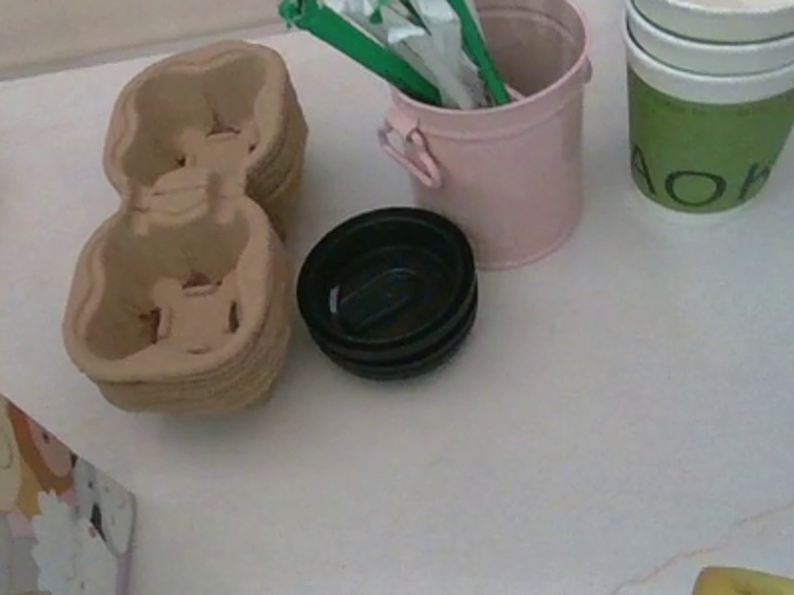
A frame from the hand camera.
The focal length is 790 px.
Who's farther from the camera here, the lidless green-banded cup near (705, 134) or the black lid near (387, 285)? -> The black lid.
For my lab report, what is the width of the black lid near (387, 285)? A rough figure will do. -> 9 centimeters.
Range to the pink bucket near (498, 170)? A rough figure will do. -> 37 centimeters.
